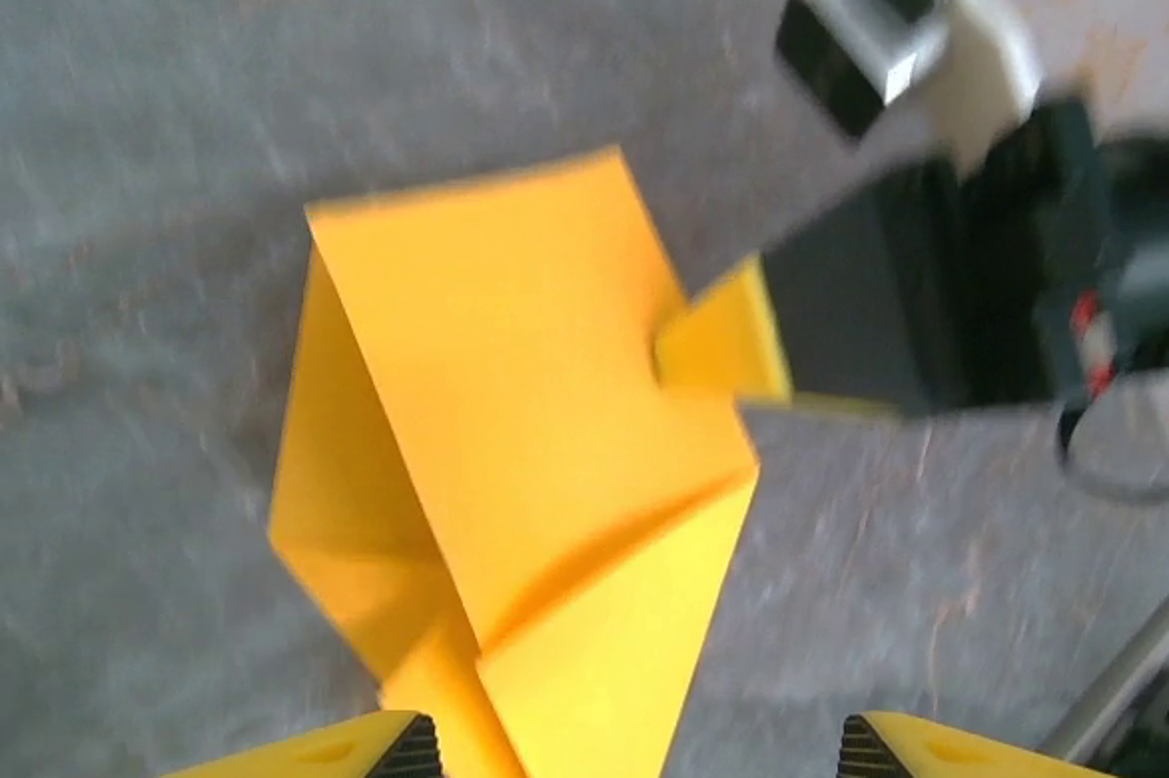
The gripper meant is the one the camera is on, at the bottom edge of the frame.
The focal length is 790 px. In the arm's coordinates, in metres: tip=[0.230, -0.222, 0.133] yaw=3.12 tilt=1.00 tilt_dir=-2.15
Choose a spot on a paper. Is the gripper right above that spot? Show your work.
Paper: at (511, 515)
Spot straight below the gripper: (318, 744)
Offset right in the image ≈ 0.021 m
Offset up in the image ≈ 0.047 m
Image right, in the arm's axes = (cos(yaw), sin(yaw)) = (cos(3.12), sin(3.12)) = (-1.000, 0.022)
Image up, in the arm's axes = (-sin(yaw), cos(yaw)) = (-0.022, -1.000)
Move = offset right * image right + offset up * image up = 0.021 * (-1.000, 0.022) + 0.047 * (-0.022, -1.000) = (-0.022, -0.047) m
New position = tip + move = (0.230, -0.222) + (-0.022, -0.047) = (0.208, -0.269) m
Length of the move = sqrt((-0.022)^2 + (-0.047)^2) = 0.052 m
Lined up (within 0.02 m)? 0.052 >= 0.02, so no
